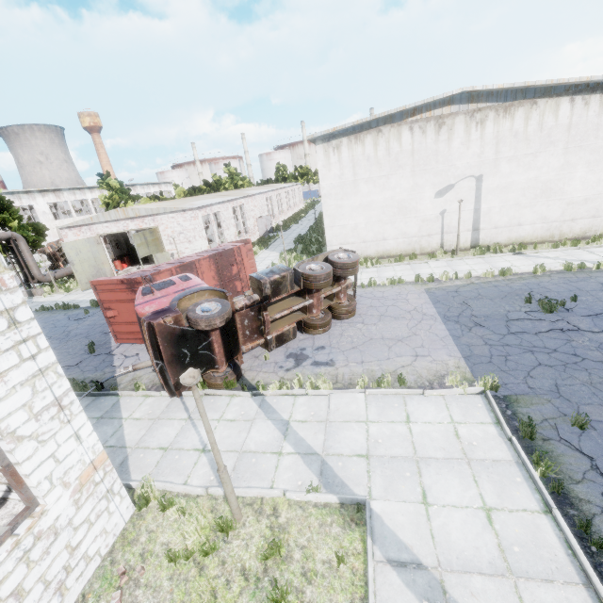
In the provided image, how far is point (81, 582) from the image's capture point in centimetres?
507

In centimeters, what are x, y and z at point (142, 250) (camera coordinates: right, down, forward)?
(-1177, -381, 2234)

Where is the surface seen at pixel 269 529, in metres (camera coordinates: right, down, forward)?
(-0.58, 4.19, 5.54)

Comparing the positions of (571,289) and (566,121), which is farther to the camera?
(566,121)

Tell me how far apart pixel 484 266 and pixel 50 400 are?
18.6 m

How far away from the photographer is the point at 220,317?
8.53 metres

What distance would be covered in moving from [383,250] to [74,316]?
20.2 meters

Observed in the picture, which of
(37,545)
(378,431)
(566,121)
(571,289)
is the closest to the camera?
(37,545)

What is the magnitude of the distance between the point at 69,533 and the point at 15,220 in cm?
3046

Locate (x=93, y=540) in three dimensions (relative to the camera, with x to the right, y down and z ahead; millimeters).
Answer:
(-3677, 4227, 5336)

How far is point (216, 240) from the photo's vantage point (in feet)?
85.3

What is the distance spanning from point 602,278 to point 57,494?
19252 millimetres

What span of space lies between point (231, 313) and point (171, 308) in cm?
173

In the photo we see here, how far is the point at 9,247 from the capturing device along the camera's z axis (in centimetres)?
2436

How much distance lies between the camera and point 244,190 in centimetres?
4203

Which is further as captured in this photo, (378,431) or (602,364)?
(602,364)

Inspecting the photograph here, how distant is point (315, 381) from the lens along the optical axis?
902cm

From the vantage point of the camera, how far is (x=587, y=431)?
638 centimetres

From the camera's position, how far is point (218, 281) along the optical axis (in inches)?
587

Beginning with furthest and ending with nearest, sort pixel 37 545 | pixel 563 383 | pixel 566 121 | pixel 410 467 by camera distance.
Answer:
pixel 566 121
pixel 563 383
pixel 410 467
pixel 37 545

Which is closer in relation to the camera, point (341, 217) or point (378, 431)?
point (378, 431)

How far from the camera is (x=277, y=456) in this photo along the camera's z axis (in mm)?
6996

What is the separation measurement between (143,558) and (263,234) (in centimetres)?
3372
